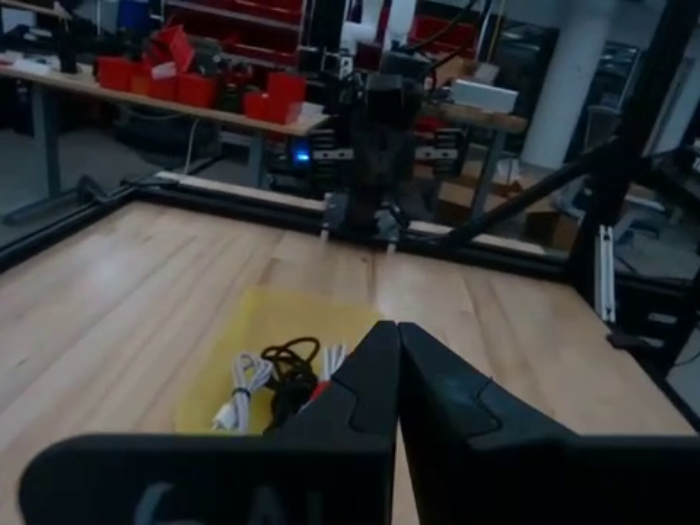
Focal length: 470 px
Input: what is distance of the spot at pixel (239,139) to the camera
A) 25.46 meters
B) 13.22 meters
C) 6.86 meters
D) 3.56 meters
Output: D) 3.56 meters
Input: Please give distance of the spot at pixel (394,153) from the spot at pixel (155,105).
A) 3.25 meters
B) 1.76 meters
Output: B) 1.76 meters
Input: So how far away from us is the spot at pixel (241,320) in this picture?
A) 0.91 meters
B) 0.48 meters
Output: B) 0.48 meters
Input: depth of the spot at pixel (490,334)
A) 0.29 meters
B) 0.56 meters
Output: B) 0.56 meters
